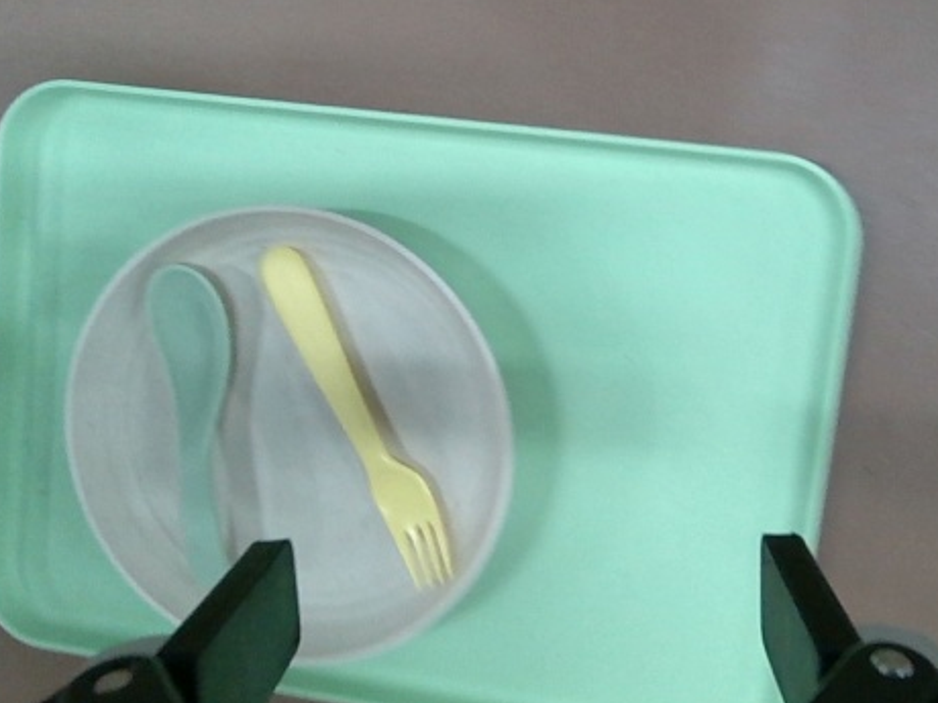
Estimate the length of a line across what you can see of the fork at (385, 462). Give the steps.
Real size ≈ 16.4 cm
Edge pixels: (276, 247), (446, 582)
Size in pixels = √((446 - 276)² + (582 - 247)²) = 376 px
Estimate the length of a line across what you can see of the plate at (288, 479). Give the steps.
Real size ≈ 20.0 cm
Edge pixels: (74, 359), (506, 496)
Size in pixels = √((506 - 74)² + (496 - 359)²) = 453 px
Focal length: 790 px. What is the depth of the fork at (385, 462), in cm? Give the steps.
Depth = focal length · real size / size in pixels = 790 · 16.4 / 376 = 34.5 cm
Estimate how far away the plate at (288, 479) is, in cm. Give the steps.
Depth = focal length · real size / size in pixels = 790 · 20.0 / 453 = 34.9 cm
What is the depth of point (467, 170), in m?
0.34
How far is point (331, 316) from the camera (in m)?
0.35
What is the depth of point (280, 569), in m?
0.14
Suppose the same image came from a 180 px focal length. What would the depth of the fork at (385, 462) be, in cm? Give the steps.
Depth = focal length · real size / size in pixels = 180 · 16.4 / 376 = 7.9 cm
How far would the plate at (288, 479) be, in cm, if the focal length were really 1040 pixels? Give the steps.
Depth = focal length · real size / size in pixels = 1040 · 20.0 / 453 = 45.9 cm
